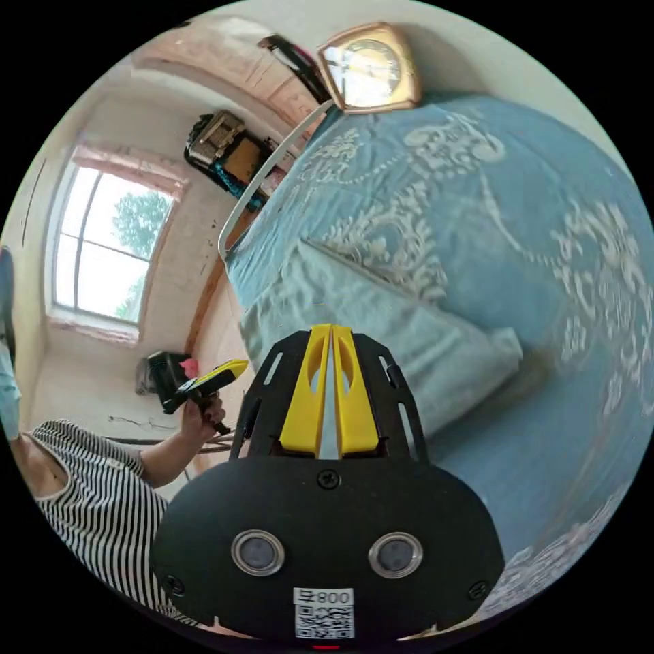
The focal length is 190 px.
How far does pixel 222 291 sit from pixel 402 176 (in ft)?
10.144

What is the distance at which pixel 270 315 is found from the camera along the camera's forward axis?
470 mm

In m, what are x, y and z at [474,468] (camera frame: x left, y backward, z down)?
(-0.174, -0.158, 0.164)

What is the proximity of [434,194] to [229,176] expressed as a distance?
2377 millimetres

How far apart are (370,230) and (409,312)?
0.704 feet

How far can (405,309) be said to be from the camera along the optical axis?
0.892ft

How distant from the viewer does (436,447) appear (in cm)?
20.1

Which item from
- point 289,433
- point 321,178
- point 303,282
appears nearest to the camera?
point 289,433

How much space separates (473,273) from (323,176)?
57.3 cm

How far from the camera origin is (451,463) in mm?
180

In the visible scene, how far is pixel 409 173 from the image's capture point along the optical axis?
32.6cm

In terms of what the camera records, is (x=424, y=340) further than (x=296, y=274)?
No

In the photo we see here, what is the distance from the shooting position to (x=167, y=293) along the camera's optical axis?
8.337 ft

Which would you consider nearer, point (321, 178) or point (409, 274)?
point (409, 274)

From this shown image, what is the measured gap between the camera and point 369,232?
0.369 m

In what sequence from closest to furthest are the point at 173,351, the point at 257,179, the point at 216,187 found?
the point at 257,179
the point at 216,187
the point at 173,351

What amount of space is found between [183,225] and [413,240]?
10.750ft

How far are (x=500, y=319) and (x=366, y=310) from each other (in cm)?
20.7

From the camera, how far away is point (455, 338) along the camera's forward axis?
215mm

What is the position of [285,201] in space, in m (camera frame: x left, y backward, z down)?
(0.177, -0.631, -0.507)

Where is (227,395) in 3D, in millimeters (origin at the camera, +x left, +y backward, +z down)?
(1274, -2092, 767)

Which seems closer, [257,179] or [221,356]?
[257,179]

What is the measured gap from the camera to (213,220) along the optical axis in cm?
234.7
